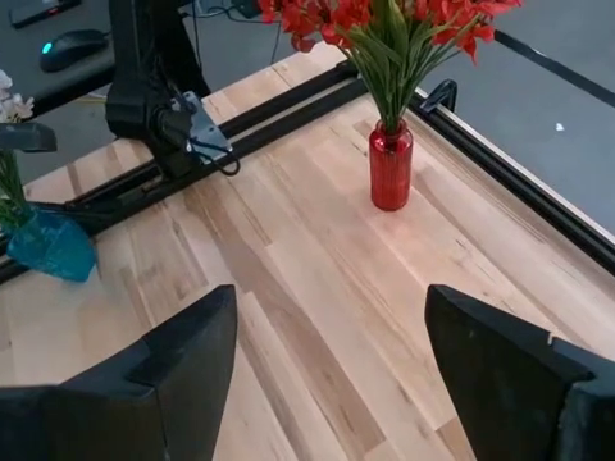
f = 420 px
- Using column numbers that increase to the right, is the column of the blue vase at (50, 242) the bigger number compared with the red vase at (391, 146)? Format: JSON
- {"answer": "no"}
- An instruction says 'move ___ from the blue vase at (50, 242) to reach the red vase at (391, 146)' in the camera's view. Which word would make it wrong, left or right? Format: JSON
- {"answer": "left"}
